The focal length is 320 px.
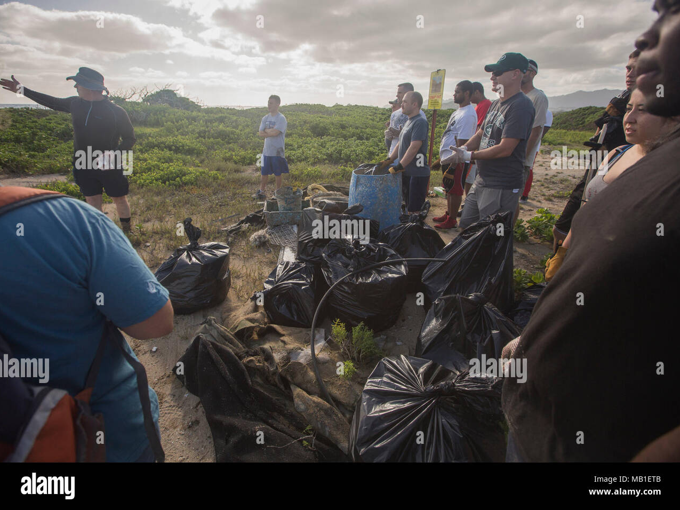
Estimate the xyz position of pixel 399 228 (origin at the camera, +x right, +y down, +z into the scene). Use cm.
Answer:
(57, -26, 310)

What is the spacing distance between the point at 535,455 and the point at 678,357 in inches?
16.0

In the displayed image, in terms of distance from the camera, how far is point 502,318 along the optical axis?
1.98 m

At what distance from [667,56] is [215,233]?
4841 mm

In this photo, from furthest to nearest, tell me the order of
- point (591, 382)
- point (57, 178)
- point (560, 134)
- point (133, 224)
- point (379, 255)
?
1. point (560, 134)
2. point (57, 178)
3. point (133, 224)
4. point (379, 255)
5. point (591, 382)

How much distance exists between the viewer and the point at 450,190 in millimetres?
4530

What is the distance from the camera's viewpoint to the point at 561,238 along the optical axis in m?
3.06

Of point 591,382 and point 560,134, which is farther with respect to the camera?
point 560,134

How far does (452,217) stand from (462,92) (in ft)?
5.60

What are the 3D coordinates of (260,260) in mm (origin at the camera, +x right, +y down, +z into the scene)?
(-1012, 62, 4062)

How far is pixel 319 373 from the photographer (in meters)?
2.11

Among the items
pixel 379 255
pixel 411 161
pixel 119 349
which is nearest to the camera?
pixel 119 349

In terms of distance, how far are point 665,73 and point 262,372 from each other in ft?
6.97

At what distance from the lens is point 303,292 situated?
2.63 metres

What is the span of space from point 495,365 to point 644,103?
55.3 inches

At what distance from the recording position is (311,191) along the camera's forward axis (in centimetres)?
594

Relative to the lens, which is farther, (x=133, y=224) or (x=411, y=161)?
(x=133, y=224)

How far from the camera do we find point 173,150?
11422 millimetres

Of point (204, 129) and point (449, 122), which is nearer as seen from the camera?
point (449, 122)

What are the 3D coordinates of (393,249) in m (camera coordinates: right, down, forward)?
(0.46, -0.04, 2.76)

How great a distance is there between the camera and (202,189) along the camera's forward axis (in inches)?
286

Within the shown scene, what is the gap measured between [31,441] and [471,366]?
5.80 ft

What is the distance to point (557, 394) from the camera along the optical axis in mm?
759
